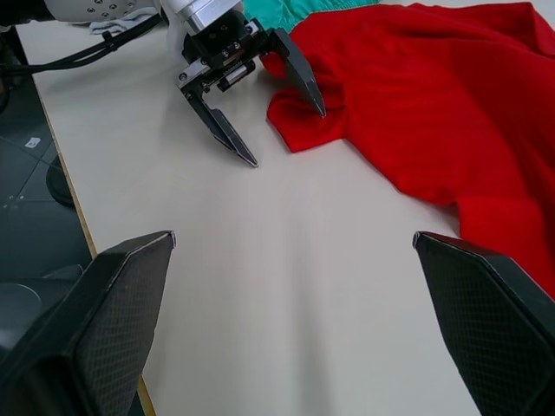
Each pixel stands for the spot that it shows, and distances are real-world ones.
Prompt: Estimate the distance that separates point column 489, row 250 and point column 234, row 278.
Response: around 15.1 centimetres

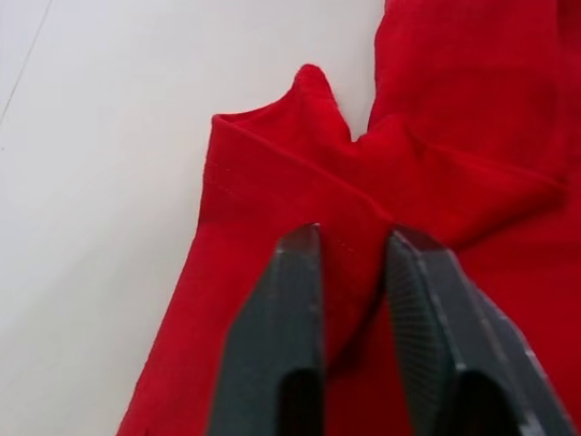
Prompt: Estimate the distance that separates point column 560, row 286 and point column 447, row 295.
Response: around 4.4 centimetres

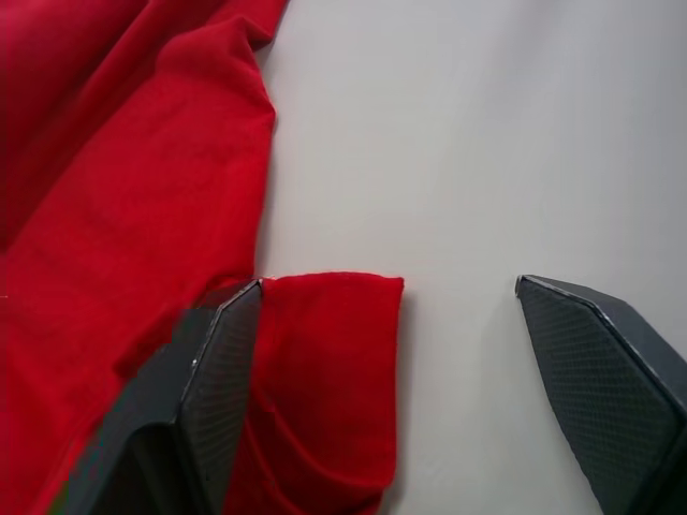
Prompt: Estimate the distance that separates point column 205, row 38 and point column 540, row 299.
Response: around 15.9 centimetres

